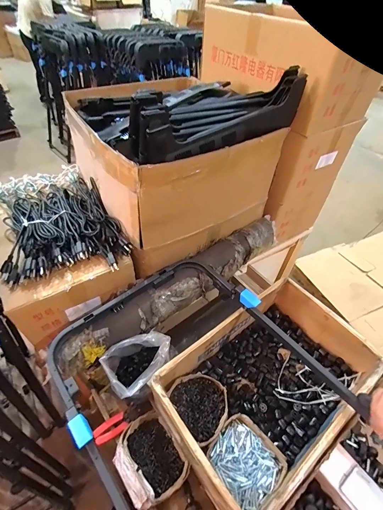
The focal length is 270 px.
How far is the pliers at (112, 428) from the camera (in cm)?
74.2
